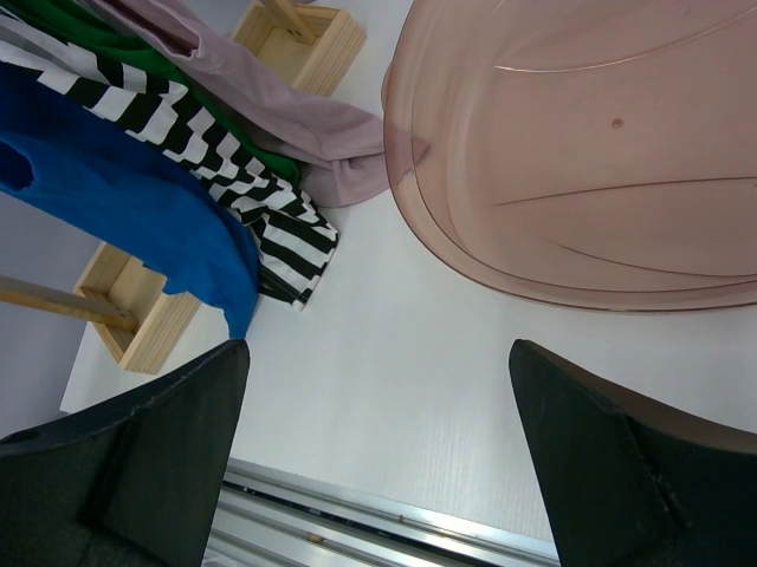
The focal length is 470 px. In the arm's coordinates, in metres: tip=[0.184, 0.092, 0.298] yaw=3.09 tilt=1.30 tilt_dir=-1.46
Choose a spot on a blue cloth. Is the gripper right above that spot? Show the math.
Blue cloth: at (69, 164)
Where the gripper would land: (559, 423)
Offset right in the picture ≈ -0.346 m
Offset up in the picture ≈ 0.226 m
Picture right, in the arm's axes = (cos(yaw), sin(yaw)) = (cos(3.09), sin(3.09)) = (-0.999, 0.052)
Picture up, in the arm's axes = (-sin(yaw), cos(yaw)) = (-0.052, -0.999)
Move = offset right × picture right + offset up × picture up = -0.346 × (-0.999, 0.052) + 0.226 × (-0.052, -0.999) = (0.334, -0.244) m
New position = tip + move = (0.184, 0.092) + (0.334, -0.244) = (0.518, -0.152) m
Length of the move = √(0.334² + (-0.244)²) = 0.414 m
Lined up (within 0.02 m)? 0.414 ≥ 0.02, so no
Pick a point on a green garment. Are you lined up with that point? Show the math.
Green garment: at (137, 56)
Where the gripper would land: (559, 423)
Offset right in the picture ≈ -0.258 m
Offset up in the picture ≈ 0.303 m
Picture right, in the arm's axes = (cos(yaw), sin(yaw)) = (cos(3.09), sin(3.09)) = (-0.999, 0.052)
Picture up, in the arm's axes = (-sin(yaw), cos(yaw)) = (-0.052, -0.999)
Move = offset right × picture right + offset up × picture up = -0.258 × (-0.999, 0.052) + 0.303 × (-0.052, -0.999) = (0.242, -0.316) m
New position = tip + move = (0.184, 0.092) + (0.242, -0.316) = (0.426, -0.224) m
Length of the move = √(0.242² + (-0.316)²) = 0.398 m
Lined up (within 0.02 m)? 0.398 ≥ 0.02, so no
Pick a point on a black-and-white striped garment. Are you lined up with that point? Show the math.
Black-and-white striped garment: at (154, 109)
Where the gripper would land: (559, 423)
Offset right in the picture ≈ -0.263 m
Offset up in the picture ≈ 0.268 m
Picture right, in the arm's axes = (cos(yaw), sin(yaw)) = (cos(3.09), sin(3.09)) = (-0.999, 0.052)
Picture up, in the arm's axes = (-sin(yaw), cos(yaw)) = (-0.052, -0.999)
Move = offset right × picture right + offset up × picture up = -0.263 × (-0.999, 0.052) + 0.268 × (-0.052, -0.999) = (0.249, -0.281) m
New position = tip + move = (0.184, 0.092) + (0.249, -0.281) = (0.433, -0.189) m
Length of the move = √(0.249² + (-0.281)²) = 0.375 m
Lined up (within 0.02 m)? 0.375 ≥ 0.02, so no
